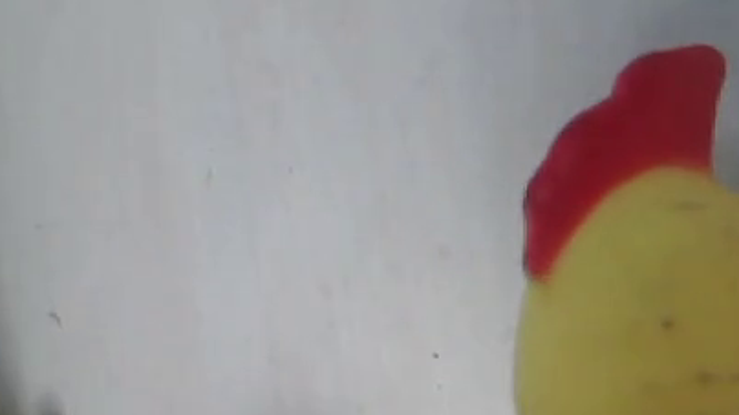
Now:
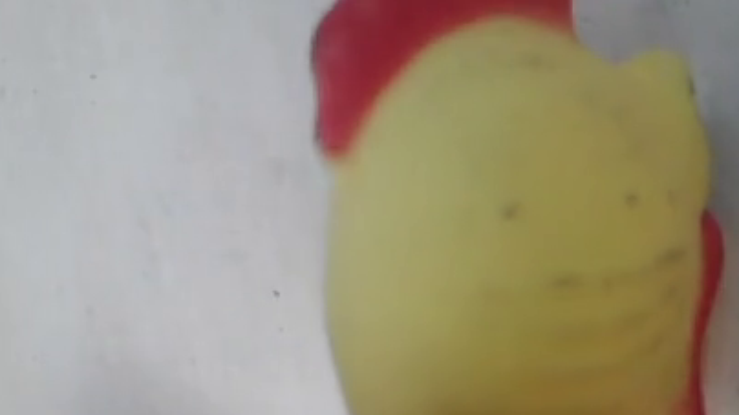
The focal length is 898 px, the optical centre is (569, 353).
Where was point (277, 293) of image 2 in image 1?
[436, 355]
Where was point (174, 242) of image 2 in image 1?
[352, 307]
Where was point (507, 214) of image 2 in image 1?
[666, 325]
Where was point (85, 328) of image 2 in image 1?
[270, 374]
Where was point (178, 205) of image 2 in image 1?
[357, 277]
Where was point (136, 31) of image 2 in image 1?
[331, 134]
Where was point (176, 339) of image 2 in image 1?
[348, 388]
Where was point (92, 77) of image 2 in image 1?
[291, 169]
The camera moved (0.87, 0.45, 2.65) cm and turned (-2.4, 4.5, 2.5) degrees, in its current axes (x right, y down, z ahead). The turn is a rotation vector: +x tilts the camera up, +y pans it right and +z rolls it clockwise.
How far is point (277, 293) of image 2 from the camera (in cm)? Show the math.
Match in image 1: (436, 355)
Lens distortion: small
Corrected for the turn = (436, 355) rotated by (2.4, -4.5, -2.5) degrees = (362, 325)
Disparity in x = 362 − 277 = 85 px
Pixels from centre = 362 − 569 = -207 px
Depth = (focal length × move right − pixels from centre × move ahead) / disparity = (898 × 0.87 − (-207) × 2.65) / 85 = (781.26 − (-548.55)) / 85 = 1329.81 / 85 = 15.6 cm
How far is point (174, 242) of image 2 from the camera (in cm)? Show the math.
Match in image 1: (352, 307)
Lens distortion: small
Corrected for the turn = (352, 307) rotated by (2.4, -4.5, -2.5) degrees = (272, 279)
Disparity in x = 272 − 174 = 98 px
Pixels from centre = 272 − 569 = -297 px
Depth = (focal length × move right − pixels from centre × move ahead) / disparity = (898 × 0.87 − (-297) × 2.65) / 98 = (781.26 − (-787.05)) / 98 = 1568.31 / 98 = 16.0 cm
